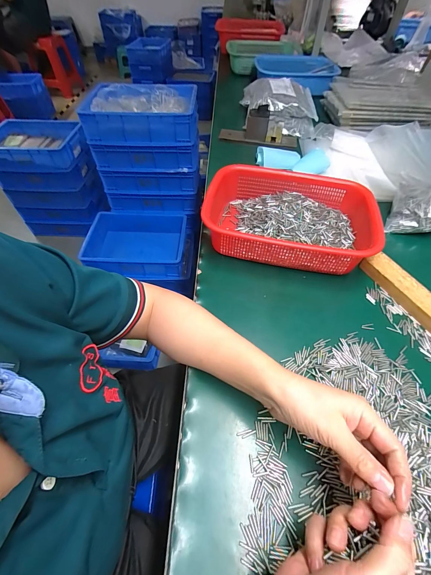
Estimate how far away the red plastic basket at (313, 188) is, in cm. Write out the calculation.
Endpoints: (200, 208), (384, 236)
True size ≈ 33.8 cm
Size in pixels = √((384 - 200)² + (236 - 208)²) = 186 px
Focal length ≈ 270 px
Distance = focal length · true size / size in pixels = 270 · 33.8 / 186 = 49.1 cm
